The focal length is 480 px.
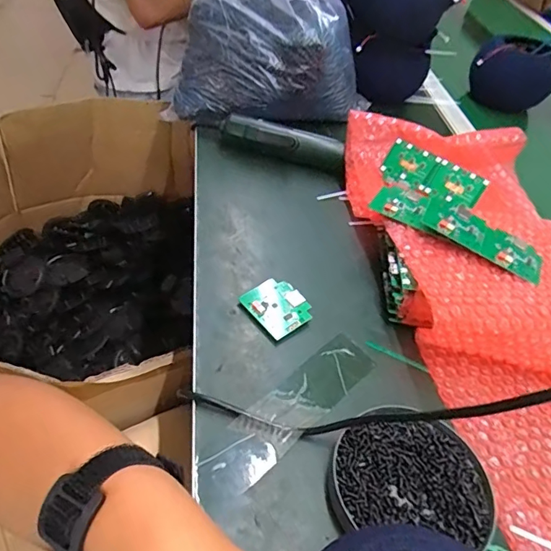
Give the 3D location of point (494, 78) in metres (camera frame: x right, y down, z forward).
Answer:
(0.368, -0.331, 0.828)

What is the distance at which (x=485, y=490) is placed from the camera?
0.360 metres

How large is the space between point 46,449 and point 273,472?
16.2 centimetres

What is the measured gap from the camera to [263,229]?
1.812ft

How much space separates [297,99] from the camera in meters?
0.662

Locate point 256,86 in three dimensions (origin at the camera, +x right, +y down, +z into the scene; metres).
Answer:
(-0.026, -0.259, 0.651)

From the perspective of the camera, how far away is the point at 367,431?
0.374 m

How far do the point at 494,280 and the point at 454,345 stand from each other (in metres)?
0.074

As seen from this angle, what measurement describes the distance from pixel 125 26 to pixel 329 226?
2.568ft

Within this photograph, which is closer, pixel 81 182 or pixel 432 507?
pixel 432 507

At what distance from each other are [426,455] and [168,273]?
764 millimetres

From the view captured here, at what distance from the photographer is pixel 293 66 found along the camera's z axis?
63.6 cm

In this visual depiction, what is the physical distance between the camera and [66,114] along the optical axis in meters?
0.926

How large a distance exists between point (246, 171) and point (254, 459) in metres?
0.372

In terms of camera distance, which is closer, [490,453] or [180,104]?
[490,453]

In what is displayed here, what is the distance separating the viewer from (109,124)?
98.0 cm

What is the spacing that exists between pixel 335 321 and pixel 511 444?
0.175 m

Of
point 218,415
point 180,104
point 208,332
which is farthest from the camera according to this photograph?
point 180,104

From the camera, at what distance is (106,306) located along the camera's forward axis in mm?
1007

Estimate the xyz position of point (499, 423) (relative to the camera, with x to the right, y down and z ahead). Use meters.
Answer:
(0.185, 0.123, 0.413)

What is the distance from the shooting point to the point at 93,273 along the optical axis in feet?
3.345

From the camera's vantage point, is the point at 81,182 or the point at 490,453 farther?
the point at 81,182

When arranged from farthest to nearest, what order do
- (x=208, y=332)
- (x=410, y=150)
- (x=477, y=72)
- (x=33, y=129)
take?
(x=33, y=129) > (x=477, y=72) > (x=410, y=150) > (x=208, y=332)
